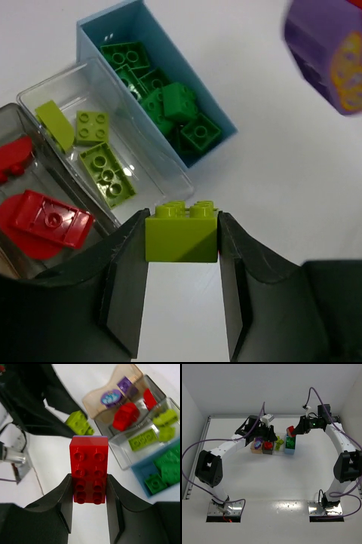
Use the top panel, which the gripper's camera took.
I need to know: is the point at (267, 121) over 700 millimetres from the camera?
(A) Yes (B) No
(B)
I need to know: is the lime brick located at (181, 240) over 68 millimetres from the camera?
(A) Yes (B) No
(A)
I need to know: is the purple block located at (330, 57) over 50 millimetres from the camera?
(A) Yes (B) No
(A)
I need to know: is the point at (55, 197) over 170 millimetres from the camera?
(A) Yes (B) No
(A)
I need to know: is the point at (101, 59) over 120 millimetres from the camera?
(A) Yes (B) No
(A)
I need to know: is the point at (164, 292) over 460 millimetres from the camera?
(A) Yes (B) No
(B)
